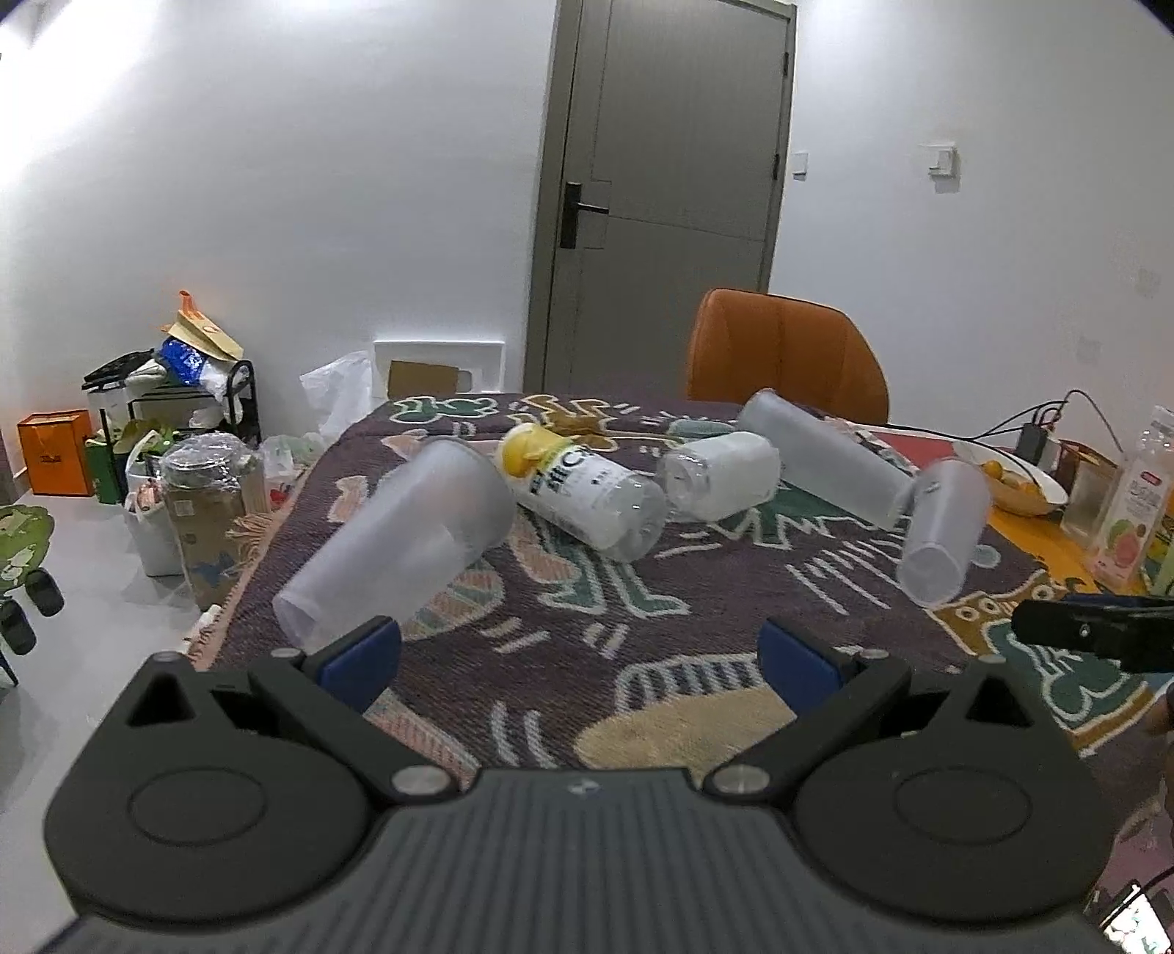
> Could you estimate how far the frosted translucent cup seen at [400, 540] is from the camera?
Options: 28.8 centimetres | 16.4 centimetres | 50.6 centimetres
28.8 centimetres
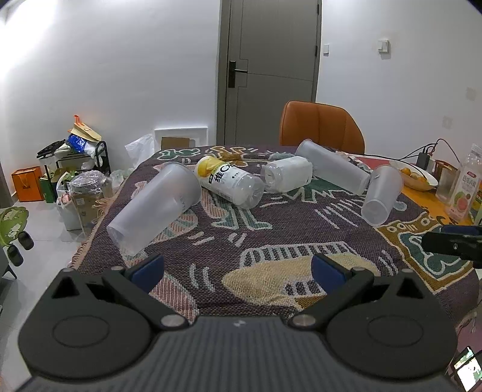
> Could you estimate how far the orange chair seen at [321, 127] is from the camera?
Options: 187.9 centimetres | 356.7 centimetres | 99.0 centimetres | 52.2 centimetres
99.0 centimetres
